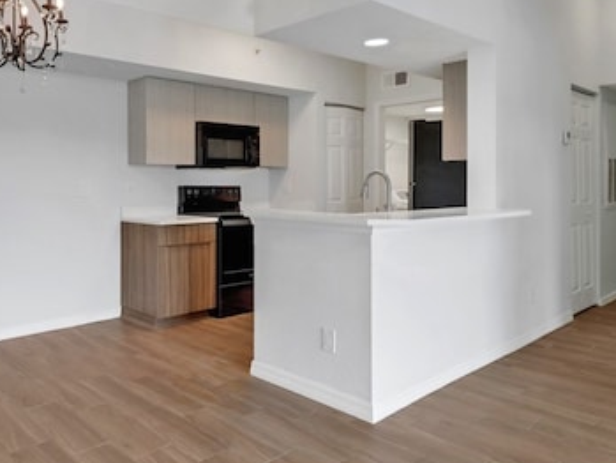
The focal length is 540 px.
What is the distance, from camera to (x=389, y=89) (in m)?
6.48

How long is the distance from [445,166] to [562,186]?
250 centimetres

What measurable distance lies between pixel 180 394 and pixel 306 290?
947 mm

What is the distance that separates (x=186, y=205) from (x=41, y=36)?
2191mm

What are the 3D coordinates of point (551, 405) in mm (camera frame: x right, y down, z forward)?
(1298, 948, 3269)

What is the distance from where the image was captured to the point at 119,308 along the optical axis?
4.82m

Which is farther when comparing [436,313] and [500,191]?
[500,191]

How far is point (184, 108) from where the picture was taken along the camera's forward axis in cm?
479

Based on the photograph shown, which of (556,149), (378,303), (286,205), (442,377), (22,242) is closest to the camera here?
(378,303)

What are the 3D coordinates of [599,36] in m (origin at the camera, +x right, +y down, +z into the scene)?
(2.75, -1.90, 5.74)

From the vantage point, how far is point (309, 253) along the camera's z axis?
3.16 meters

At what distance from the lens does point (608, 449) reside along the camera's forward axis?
110 inches

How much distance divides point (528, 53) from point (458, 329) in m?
2.23

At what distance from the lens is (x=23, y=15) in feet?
8.02

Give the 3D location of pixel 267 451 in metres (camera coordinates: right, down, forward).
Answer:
(-0.20, 1.01, 2.51)

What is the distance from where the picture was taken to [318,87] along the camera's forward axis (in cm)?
580

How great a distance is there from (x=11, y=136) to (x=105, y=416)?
2.48m

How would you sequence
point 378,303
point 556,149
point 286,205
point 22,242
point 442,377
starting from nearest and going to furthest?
point 378,303
point 442,377
point 22,242
point 556,149
point 286,205

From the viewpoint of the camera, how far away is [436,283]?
11.1 feet

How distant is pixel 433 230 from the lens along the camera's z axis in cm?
332

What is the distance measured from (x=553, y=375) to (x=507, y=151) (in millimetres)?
1540

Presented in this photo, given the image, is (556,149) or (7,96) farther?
(556,149)

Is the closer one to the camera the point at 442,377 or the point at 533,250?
the point at 442,377
